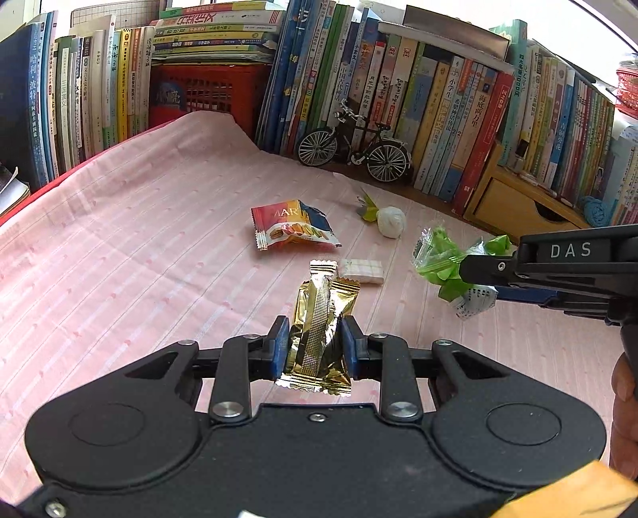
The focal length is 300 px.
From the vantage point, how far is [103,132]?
0.370 meters

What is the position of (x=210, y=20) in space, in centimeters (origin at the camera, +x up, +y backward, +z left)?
(37.4, -35.4, 17.3)

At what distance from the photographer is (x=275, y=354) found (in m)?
0.100

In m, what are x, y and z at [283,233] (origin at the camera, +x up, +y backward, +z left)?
(0.016, -0.272, 0.031)

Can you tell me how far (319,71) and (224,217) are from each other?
0.876 ft

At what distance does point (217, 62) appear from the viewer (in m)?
0.369

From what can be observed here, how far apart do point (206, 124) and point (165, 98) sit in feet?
0.509

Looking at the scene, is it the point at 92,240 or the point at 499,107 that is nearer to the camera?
the point at 92,240

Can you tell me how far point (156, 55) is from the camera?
0.399m

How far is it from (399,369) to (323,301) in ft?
0.228

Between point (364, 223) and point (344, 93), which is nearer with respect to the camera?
point (364, 223)

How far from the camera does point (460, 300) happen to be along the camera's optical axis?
0.203 metres

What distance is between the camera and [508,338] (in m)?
0.250

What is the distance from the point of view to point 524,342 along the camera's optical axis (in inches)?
9.80

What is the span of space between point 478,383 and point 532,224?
43.1cm

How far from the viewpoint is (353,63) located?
14.64 inches

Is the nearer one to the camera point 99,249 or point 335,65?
point 99,249

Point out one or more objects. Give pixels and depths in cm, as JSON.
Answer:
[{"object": "red snack bag", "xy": [293, 225], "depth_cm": 27.7}, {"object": "white paper ball", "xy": [391, 221], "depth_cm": 32.9}, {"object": "gold wrapper", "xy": [319, 339], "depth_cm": 12.9}, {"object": "pink cloth", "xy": [120, 259], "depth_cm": 23.8}, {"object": "yellow-green scrap", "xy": [369, 203], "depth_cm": 35.5}, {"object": "small white pack", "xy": [360, 271], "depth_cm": 26.8}]
